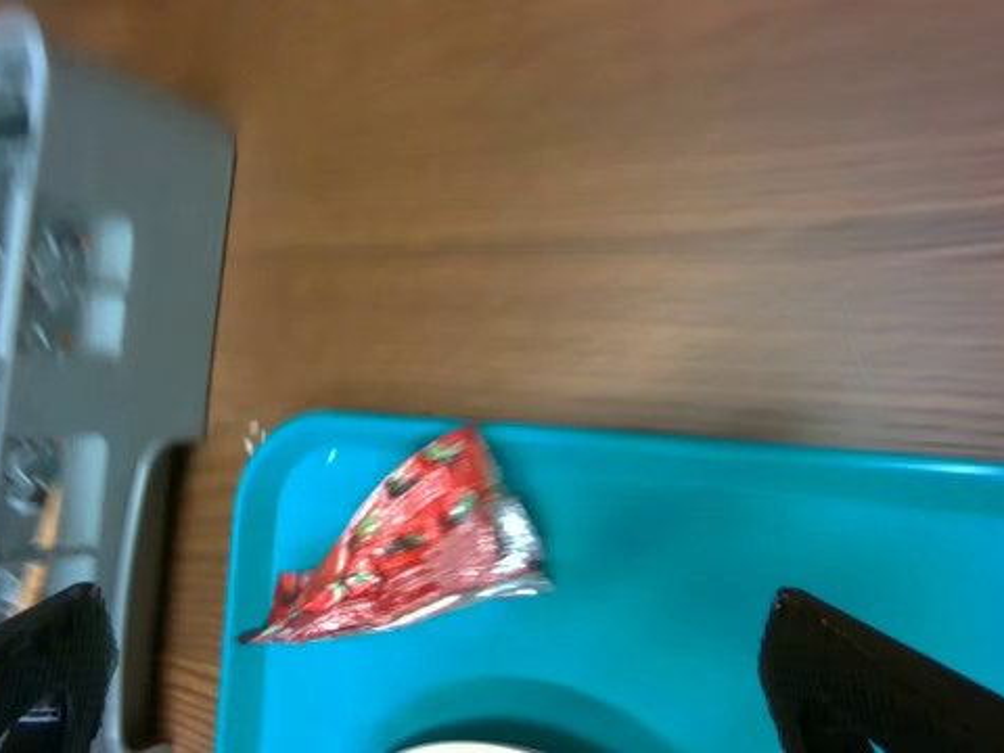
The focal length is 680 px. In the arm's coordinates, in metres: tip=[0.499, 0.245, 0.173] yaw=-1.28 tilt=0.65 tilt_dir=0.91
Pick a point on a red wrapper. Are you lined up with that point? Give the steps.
Red wrapper: at (436, 551)
Where the gripper would land, going straight down: (624, 505)
Offset right in the image ≈ -0.068 m
Offset up in the image ≈ -0.018 m
Image right, in the arm's axes = (cos(yaw), sin(yaw)) = (cos(-1.28), sin(-1.28)) = (0.287, -0.958)
Image up, in the arm's axes = (-sin(yaw), cos(yaw)) = (0.958, 0.287)
Move = offset right × image right + offset up × image up = -0.068 × (0.287, -0.958) + (-0.018) × (0.958, 0.287) = (-0.037, 0.060) m
New position = tip + move = (0.499, 0.245) + (-0.037, 0.060) = (0.462, 0.305) m
Length of the move = √((-0.037)² + 0.060²) = 0.070 m
Lined up (within 0.02 m)? 0.070 ≥ 0.02, so no
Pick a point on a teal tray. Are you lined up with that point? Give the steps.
Teal tray: at (948, 546)
Where the gripper would land, going straight down: (624, 505)
Offset right in the image ≈ 0.101 m
Offset up in the image ≈ -0.008 m
Image right, in the arm's axes = (cos(yaw), sin(yaw)) = (cos(-1.28), sin(-1.28)) = (0.287, -0.958)
Image up, in the arm's axes = (-sin(yaw), cos(yaw)) = (0.958, 0.287)
Move = offset right × image right + offset up × image up = 0.101 × (0.287, -0.958) + (-0.008) × (0.958, 0.287) = (0.021, -0.099) m
New position = tip + move = (0.499, 0.245) + (0.021, -0.099) = (0.520, 0.146) m
Length of the move = √(0.021² + (-0.099)²) = 0.101 m
Lined up (within 0.02 m)? 0.101 ≥ 0.02, so no
